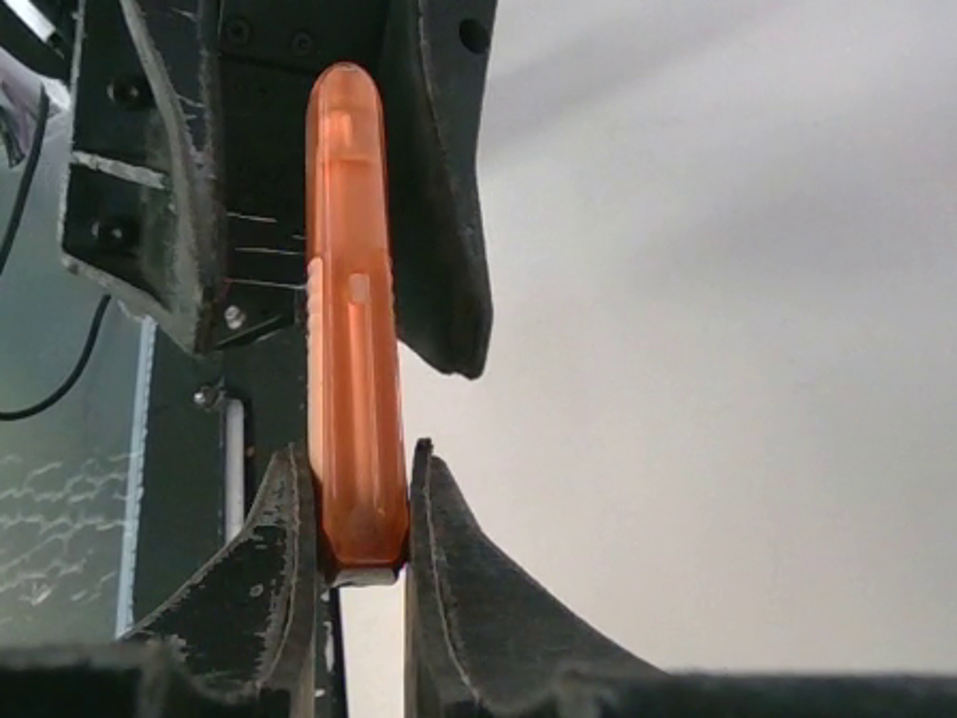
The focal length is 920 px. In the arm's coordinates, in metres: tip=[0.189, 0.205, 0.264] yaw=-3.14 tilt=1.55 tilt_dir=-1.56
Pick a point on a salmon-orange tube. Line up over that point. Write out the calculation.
Salmon-orange tube: at (355, 409)
Spot straight below the gripper: (369, 472)
Error right in the picture ≈ 0.009 m
Error up in the picture ≈ -0.004 m
Picture right, in the arm's axes = (cos(yaw), sin(yaw)) = (cos(-3.14), sin(-3.14)) = (-1.000, -0.002)
Picture up, in the arm's axes = (-sin(yaw), cos(yaw)) = (0.002, -1.000)
Move = error right × picture right + error up × picture up = 0.009 × (-1.000, -0.002) + (-0.004) × (0.002, -1.000) = (-0.009, 0.004) m
Target = tip + move = (0.189, 0.205) + (-0.009, 0.004) = (0.180, 0.209) m
Length of the move = √((-0.009)² + 0.004²) = 0.010 m
Already lined up (within 0.02 m)? 0.010 < 0.02, so yes
